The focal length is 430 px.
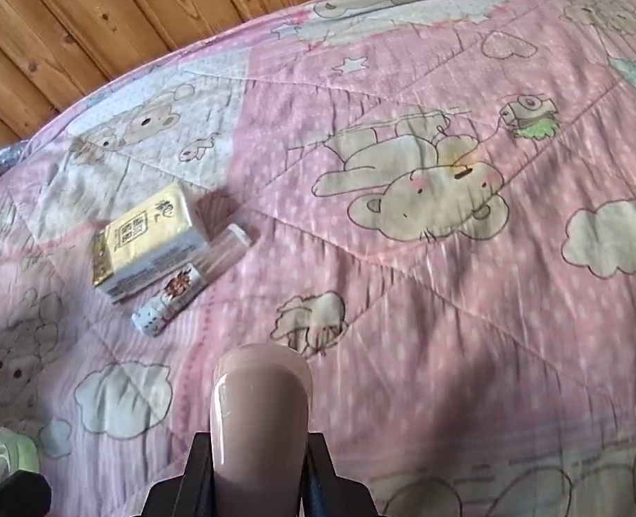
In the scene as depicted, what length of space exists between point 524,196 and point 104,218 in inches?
11.83

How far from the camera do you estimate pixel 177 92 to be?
1.333ft

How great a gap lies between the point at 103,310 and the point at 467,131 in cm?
25.8

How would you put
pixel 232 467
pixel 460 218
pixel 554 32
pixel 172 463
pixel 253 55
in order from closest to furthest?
pixel 232 467
pixel 172 463
pixel 460 218
pixel 554 32
pixel 253 55

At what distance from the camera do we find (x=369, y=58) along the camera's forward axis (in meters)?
0.329

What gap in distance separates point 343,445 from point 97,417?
14.3 cm

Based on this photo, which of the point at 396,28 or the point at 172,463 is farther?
the point at 396,28

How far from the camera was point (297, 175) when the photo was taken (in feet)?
0.878

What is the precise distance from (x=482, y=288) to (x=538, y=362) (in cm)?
4.2

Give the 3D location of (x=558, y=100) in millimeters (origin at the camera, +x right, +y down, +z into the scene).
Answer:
(162, -111, 242)

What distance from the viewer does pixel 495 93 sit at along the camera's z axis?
26.1cm

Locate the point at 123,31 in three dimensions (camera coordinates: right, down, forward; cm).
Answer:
(-20.6, -27.3, 40.9)

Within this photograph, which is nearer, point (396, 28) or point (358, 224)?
point (358, 224)

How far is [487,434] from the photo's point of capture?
0.484 feet

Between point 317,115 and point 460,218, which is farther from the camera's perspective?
point 317,115

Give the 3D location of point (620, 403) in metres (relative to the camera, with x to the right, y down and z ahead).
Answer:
(0.125, 0.050, 0.135)

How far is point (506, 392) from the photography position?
0.508 feet

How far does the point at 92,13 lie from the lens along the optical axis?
383 mm

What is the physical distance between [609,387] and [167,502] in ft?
0.543

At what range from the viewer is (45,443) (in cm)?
20.7

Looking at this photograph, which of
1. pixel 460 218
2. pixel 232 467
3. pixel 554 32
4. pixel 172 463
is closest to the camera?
pixel 232 467

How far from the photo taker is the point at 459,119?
0.835 ft
